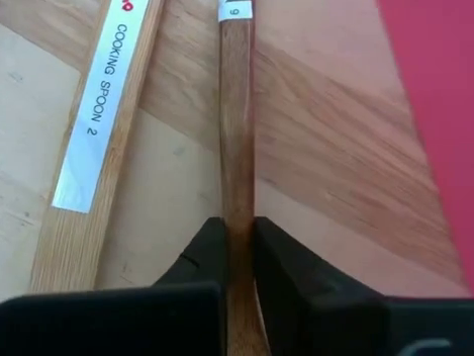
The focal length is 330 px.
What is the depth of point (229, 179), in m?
0.10
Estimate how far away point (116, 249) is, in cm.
11.4
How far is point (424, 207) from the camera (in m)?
0.12
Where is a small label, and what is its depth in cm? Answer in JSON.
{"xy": [73, 197], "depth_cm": 10.7}
